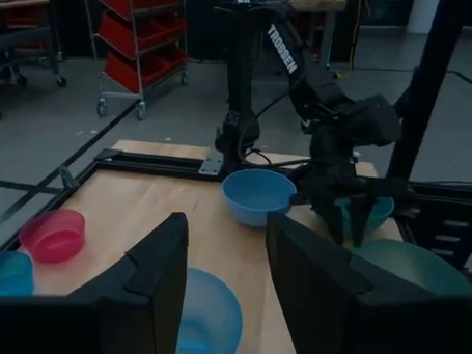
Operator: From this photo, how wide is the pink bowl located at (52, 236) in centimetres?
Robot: 12
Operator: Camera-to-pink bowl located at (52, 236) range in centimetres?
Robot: 66
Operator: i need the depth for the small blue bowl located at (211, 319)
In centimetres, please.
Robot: 49
